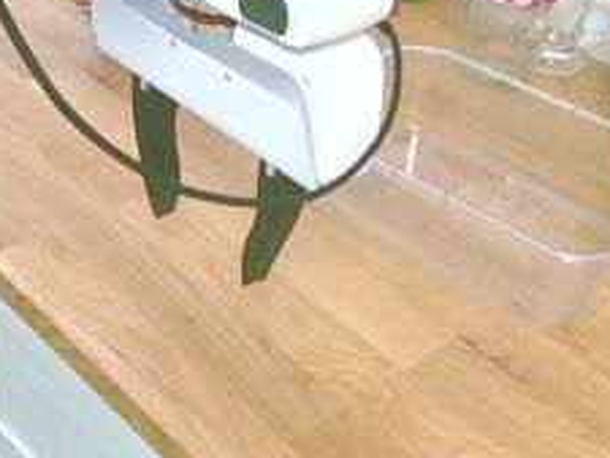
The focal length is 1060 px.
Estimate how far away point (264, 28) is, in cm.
50.0
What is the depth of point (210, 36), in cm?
55.7
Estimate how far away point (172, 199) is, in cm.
67.0
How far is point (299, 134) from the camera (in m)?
0.531
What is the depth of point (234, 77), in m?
0.551
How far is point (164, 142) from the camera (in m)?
0.638
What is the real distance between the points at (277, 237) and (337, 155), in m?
0.096
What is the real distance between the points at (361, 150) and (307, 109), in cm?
3.7
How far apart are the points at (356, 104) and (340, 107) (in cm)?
1.2
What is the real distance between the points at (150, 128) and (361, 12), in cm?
18.3
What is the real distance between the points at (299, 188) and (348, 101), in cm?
8.6
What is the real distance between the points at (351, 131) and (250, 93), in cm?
6.0
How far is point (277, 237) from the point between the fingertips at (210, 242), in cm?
6.3
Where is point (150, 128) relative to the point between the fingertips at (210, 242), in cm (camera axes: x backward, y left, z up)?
1.7, 3.4, 6.8
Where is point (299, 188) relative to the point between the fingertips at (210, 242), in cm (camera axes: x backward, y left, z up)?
6.7, -5.5, 2.9
